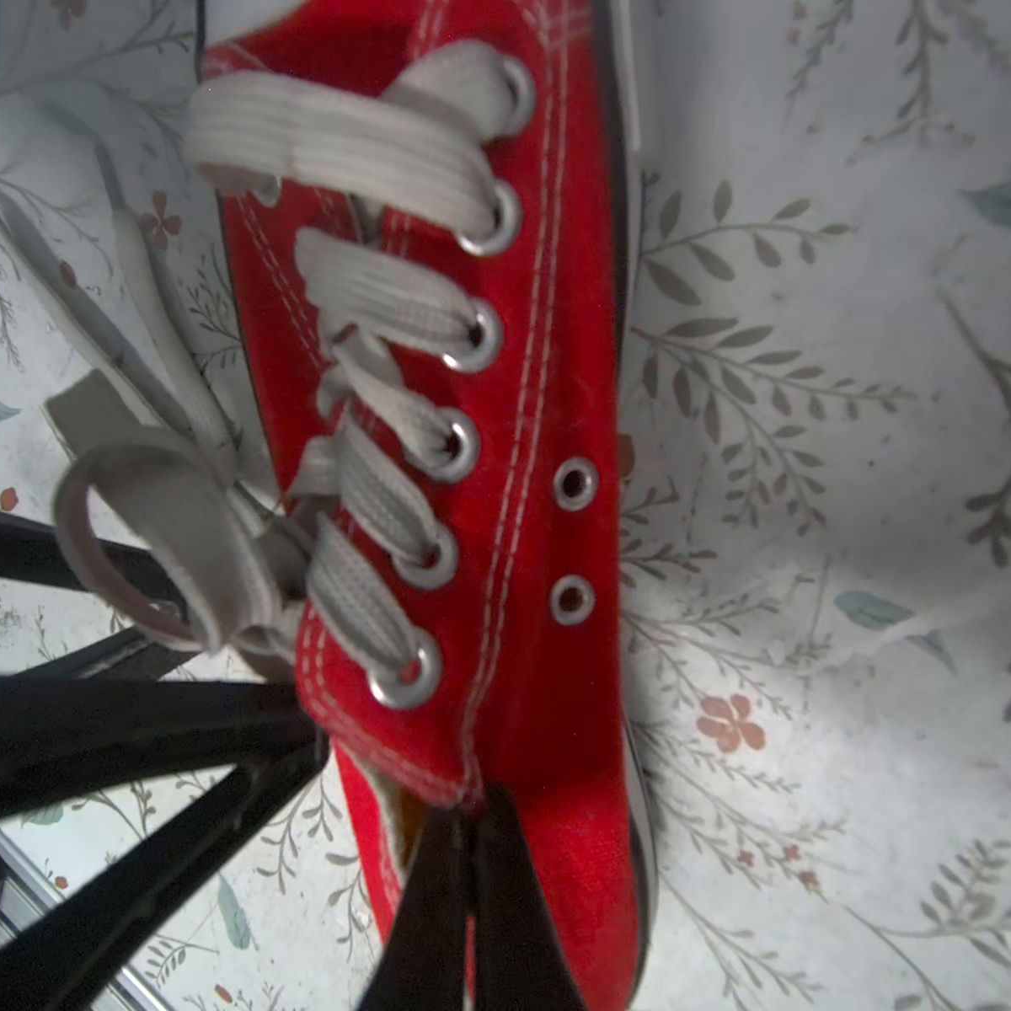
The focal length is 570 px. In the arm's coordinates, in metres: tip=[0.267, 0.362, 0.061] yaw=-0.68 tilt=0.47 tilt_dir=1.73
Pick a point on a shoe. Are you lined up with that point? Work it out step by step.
Shoe: pixel (404, 141)
Where the gripper would land: (553, 679)
Error right in the image ≈ -0.010 m
Error up in the image ≈ 0.096 m
Image right, in the arm's axes = (cos(yaw), sin(yaw)) = (cos(-0.68), sin(-0.68)) = (0.778, -0.629)
Image up, in the arm's axes = (-sin(yaw), cos(yaw)) = (0.629, 0.778)
Move = error right * image right + error up * image up = -0.010 * (0.778, -0.629) + 0.096 * (0.629, 0.778) = (0.053, 0.081) m
New position = tip + move = (0.267, 0.362) + (0.053, 0.081) = (0.320, 0.443) m
Distance to move = sqrt(0.053^2 + 0.081^2) = 0.097 m
Lined up (within 0.02 m)? 0.097 >= 0.02, so no
